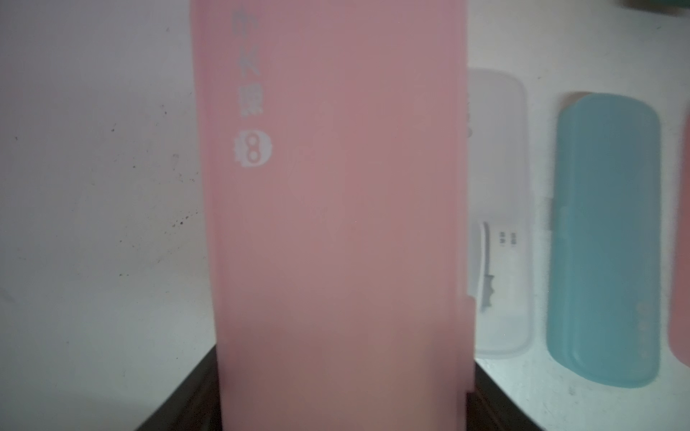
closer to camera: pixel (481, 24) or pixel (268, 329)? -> pixel (268, 329)
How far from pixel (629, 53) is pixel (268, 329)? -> 14.5 inches
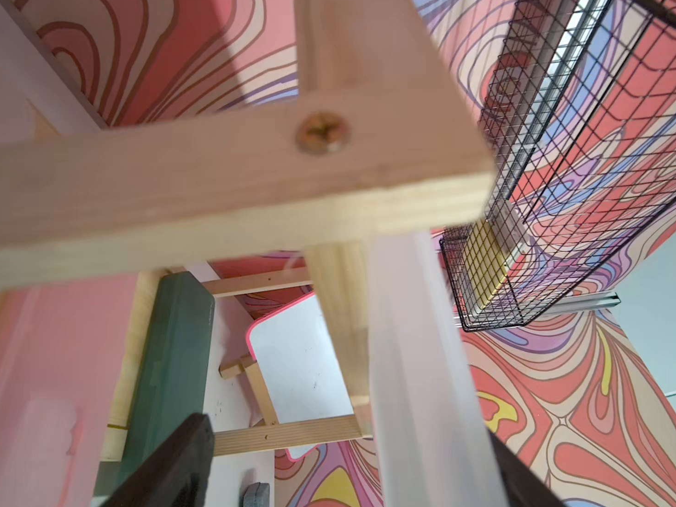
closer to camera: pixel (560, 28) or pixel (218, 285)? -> pixel (560, 28)
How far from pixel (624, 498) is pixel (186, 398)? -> 34.7 inches
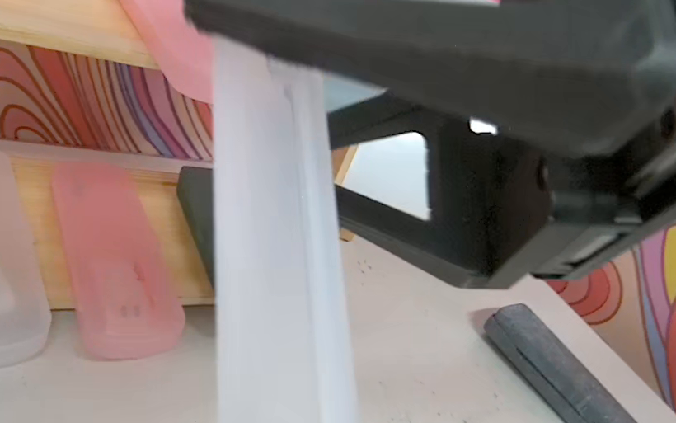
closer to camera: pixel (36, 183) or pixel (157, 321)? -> pixel (157, 321)
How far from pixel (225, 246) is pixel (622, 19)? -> 2.7 inches
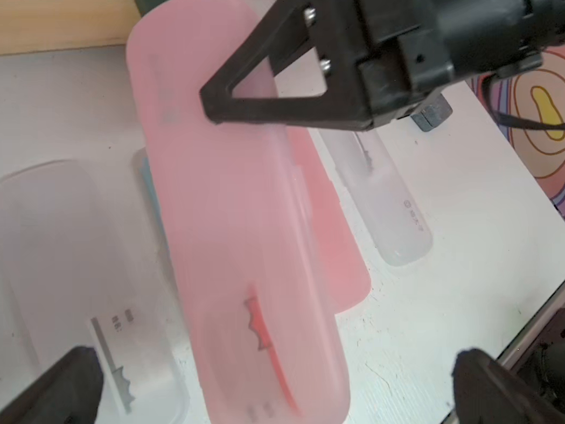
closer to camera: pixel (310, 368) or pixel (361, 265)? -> pixel (310, 368)
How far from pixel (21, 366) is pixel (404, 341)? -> 12.9 inches
